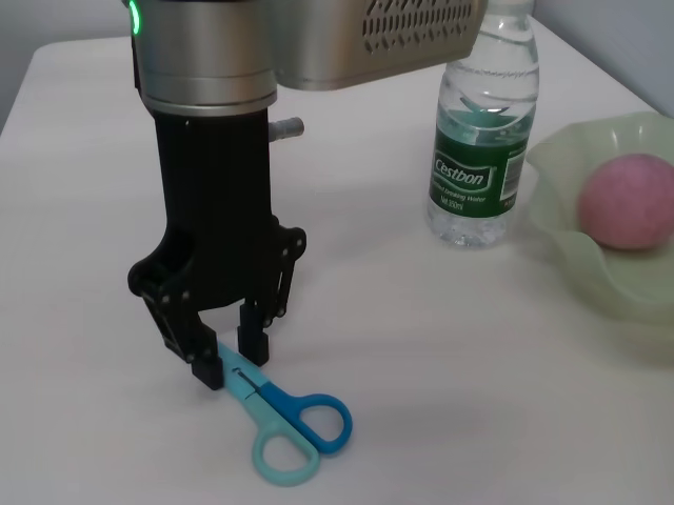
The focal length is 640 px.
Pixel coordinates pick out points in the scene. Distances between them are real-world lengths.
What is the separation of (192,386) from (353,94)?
386mm

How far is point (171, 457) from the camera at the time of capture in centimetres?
31.5

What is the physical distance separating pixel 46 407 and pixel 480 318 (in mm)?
250

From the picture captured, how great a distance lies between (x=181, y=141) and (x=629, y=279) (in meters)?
0.308

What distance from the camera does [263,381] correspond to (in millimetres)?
345

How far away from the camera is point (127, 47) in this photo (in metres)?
0.730

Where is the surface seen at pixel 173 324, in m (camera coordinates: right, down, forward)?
(-0.077, 0.032, 0.287)

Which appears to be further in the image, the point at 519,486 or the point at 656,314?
the point at 656,314

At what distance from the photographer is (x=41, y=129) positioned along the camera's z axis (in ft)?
1.889

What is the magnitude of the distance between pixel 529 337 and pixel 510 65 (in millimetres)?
160

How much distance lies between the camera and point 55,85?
0.648 meters

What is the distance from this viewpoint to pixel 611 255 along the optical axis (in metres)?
0.439

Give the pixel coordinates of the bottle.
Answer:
[478, 136]

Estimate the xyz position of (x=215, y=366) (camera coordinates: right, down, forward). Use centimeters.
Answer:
(-6.6, 5.8, 32.6)

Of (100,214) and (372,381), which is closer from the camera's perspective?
(372,381)

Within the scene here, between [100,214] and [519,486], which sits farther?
[100,214]

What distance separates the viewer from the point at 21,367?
359 millimetres

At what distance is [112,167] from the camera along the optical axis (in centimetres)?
52.7
